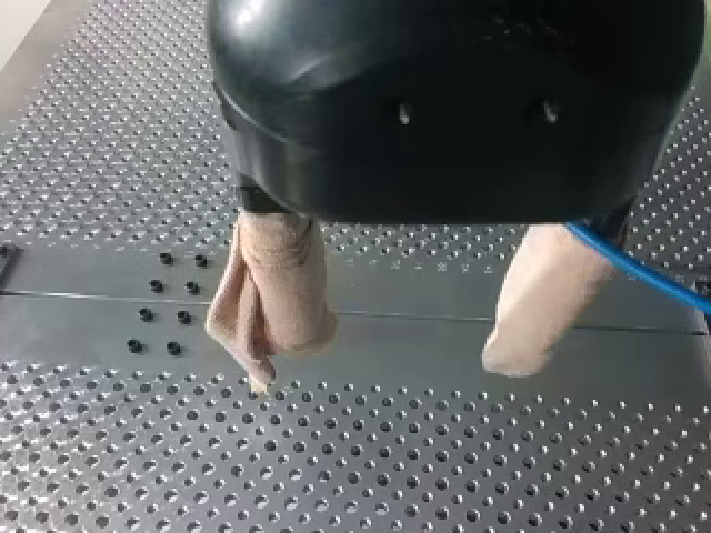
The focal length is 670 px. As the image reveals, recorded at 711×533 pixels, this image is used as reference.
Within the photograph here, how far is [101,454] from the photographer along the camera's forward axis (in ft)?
1.544

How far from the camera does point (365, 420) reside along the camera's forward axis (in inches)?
18.92

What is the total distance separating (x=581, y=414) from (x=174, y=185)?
0.418 m

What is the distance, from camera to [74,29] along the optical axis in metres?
0.826

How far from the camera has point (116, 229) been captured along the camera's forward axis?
0.612 meters

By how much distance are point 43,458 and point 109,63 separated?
0.483m

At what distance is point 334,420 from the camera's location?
1.589 feet

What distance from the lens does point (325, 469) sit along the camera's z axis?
0.458m

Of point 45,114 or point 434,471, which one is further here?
point 45,114

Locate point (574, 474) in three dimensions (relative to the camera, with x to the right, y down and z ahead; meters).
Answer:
(0.148, 0.141, 0.449)

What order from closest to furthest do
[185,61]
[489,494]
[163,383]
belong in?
[489,494]
[163,383]
[185,61]

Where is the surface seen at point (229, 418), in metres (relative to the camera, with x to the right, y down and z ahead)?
(-0.090, 0.110, 0.487)

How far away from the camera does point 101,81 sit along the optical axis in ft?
2.492

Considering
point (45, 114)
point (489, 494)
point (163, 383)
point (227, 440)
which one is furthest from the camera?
point (45, 114)

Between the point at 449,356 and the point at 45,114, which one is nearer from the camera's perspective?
the point at 449,356

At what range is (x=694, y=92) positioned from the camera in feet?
2.415

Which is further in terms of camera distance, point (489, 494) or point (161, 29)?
point (161, 29)

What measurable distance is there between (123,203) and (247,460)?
0.293 m

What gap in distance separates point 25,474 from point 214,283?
19.7 cm

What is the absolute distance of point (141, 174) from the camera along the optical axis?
2.172 ft

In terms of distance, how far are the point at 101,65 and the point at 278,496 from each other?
21.85 inches

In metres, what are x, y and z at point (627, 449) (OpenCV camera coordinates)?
(0.188, 0.127, 0.459)

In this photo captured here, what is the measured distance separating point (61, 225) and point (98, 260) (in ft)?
0.201
